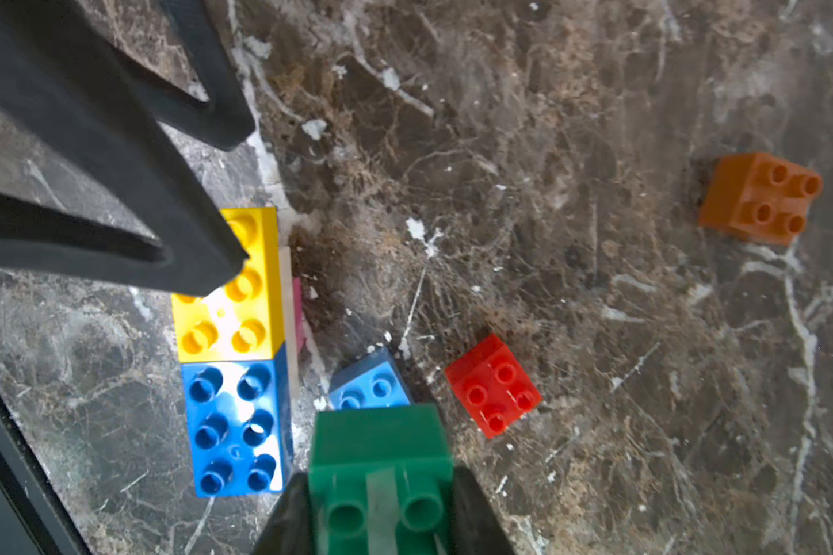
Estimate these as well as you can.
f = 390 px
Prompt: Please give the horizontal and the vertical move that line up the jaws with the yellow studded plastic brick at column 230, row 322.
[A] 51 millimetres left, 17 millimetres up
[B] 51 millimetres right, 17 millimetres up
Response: A

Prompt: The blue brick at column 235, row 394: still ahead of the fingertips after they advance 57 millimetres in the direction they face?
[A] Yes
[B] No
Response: B

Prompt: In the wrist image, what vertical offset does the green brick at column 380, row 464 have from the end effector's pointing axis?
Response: 16 millimetres up

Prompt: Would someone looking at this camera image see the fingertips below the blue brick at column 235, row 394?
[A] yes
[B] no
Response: A

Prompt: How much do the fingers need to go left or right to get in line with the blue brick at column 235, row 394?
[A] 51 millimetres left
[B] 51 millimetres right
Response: A

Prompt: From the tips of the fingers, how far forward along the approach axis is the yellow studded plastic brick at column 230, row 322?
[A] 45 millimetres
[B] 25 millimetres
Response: A

